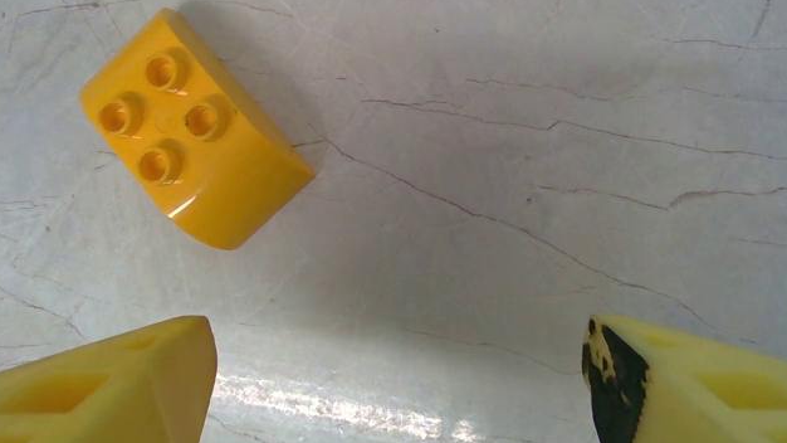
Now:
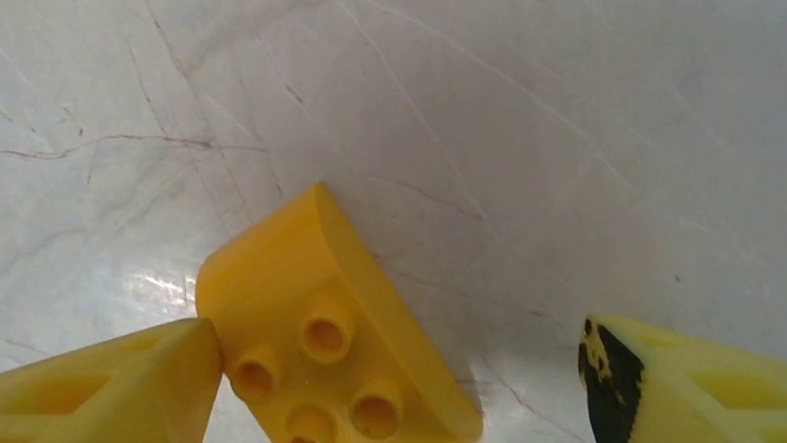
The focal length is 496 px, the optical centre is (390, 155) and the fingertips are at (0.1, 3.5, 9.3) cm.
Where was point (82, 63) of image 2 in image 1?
out of view
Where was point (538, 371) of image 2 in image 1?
[351, 126]
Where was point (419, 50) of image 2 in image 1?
out of view
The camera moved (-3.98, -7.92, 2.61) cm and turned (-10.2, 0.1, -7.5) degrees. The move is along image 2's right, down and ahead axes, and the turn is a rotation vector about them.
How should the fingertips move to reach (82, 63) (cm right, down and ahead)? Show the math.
Same point in image 1: out of view, so can't triangulate
Estimated depth ≈ 11.2 cm
Right of the camera = (x − centre x) × depth ÷ focal length = (82 − 390) × 11.2 ÷ 496 = -7.0 cm
Down from the camera = (y − centre y) × depth ÷ focal length = (63 − 155) × 11.2 ÷ 496 = -2.1 cm
From the fingertips = (right, down, depth) − fingertips = (-7.0, -2.1, 11.2) − (0.1, 3.5, 9.3) = (-7.1, -5.6, 1.9) cm
Between the fingers? no
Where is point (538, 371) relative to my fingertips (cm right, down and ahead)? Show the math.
Same point in image 1: (351, 126)
Lens distortion: small
With the camera's turn undone = (351, 126) rotated by (10.2, -0.1, 7.5) degrees = (359, 31)
Disparity in y = 31 − 371 = -340 px
Pixels from centre = 31 − 155 = -124 px
Depth = (focal length × move down − pixels from centre × move ahead) ÷ disparity = (496 × (-7.92) − (-124) × 2.61) ÷ (-340) = (-3928.32 − (-323.64)) ÷ (-340) = -3604.68 ÷ (-340) = 10.6 cm
Right of the camera = (x − centre x) × depth ÷ focal length = (538 − 390) × 10.6 ÷ 496 = 3.2 cm
Down from the camera = (y − centre y) × depth ÷ focal length = (371 − 155) × 10.6 ÷ 496 = 4.6 cm
From the fingertips = (right, down, depth) − fingertips = (3.2, 4.6, 10.6) − (0.1, 3.5, 9.3) = (3.1, 1.1, 1.3) cm
Between the fingers? maybe
